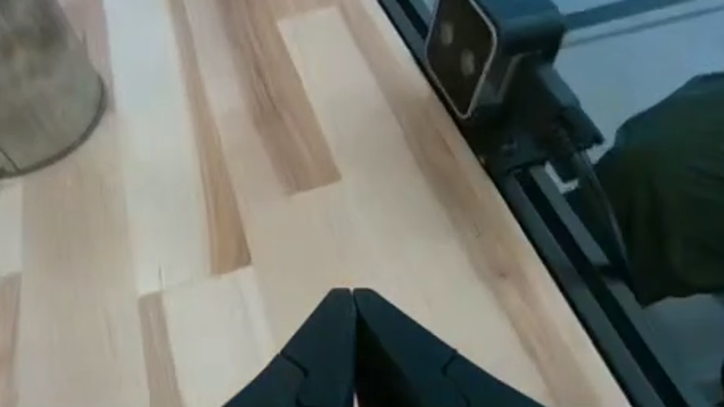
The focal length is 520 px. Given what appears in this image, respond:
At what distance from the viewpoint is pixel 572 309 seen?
0.178 m

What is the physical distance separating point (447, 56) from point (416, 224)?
0.068 m

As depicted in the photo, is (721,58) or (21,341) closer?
(21,341)

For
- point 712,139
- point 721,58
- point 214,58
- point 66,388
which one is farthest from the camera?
point 721,58

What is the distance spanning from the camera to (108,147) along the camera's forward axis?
219mm

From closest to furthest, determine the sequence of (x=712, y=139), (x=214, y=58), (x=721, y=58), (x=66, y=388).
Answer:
1. (x=66, y=388)
2. (x=214, y=58)
3. (x=712, y=139)
4. (x=721, y=58)

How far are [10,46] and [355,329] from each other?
0.598 ft

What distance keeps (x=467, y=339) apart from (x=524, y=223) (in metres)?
0.051

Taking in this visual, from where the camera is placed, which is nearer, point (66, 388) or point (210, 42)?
point (66, 388)

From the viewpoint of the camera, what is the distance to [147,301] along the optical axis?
6.93 inches

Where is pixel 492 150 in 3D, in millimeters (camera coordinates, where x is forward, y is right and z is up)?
(208, 50, 20)

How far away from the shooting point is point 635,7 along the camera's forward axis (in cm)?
155.0

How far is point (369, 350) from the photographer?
0.273ft

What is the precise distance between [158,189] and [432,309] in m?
0.118

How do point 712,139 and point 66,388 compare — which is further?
point 712,139

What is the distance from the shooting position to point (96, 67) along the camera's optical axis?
0.249m

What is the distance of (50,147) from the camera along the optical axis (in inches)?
8.32

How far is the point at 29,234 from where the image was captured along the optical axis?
0.633 feet

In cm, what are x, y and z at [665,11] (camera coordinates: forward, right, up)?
(153.8, 83.3, 52.8)

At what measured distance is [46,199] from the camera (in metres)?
0.203

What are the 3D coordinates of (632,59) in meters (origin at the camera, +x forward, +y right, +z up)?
(1.411, 0.687, 0.367)

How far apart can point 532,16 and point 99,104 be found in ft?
0.613

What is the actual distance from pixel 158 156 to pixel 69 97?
4.7cm
